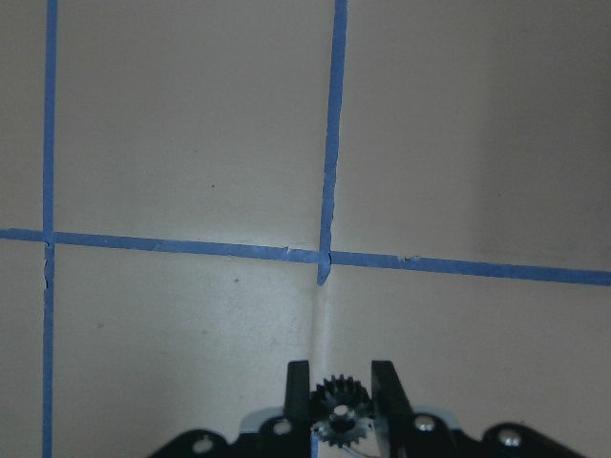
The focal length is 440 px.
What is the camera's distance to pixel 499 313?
1.058 feet

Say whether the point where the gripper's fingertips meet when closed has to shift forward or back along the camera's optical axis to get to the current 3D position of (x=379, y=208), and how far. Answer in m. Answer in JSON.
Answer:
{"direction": "forward", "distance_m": 0.173}

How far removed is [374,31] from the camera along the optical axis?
326 mm

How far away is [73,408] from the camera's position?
392 millimetres

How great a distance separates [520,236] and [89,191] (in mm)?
344

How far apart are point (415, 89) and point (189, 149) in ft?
0.594

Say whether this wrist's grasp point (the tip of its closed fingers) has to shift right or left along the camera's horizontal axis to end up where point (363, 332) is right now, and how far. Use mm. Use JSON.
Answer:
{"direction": "right", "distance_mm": 31}

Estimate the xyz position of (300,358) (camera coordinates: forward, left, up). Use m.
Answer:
(0.351, 0.006, -0.102)

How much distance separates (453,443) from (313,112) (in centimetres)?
27.2

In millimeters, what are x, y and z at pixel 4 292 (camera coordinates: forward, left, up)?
(397, 273, -57)

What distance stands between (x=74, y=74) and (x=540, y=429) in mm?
461

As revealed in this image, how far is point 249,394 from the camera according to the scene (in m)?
0.361

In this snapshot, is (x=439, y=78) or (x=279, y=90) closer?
(x=439, y=78)

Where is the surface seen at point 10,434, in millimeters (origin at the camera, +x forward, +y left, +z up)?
(405, 273, -190)

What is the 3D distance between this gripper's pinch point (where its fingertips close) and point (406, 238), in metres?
0.189

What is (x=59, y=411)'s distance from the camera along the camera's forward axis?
394 millimetres

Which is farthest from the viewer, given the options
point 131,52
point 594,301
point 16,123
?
point 16,123

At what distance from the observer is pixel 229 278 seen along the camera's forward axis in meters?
0.358

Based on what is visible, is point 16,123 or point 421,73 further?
point 16,123

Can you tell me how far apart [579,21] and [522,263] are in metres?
0.171

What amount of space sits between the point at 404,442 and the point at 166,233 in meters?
0.297

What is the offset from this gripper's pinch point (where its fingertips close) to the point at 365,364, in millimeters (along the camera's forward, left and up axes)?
(182, -33, -47)

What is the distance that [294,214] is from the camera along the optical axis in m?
0.345

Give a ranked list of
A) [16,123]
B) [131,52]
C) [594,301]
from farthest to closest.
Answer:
1. [16,123]
2. [131,52]
3. [594,301]

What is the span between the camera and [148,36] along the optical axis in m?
0.358

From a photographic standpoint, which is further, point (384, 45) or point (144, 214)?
point (144, 214)

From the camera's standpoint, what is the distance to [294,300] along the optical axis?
0.349 metres
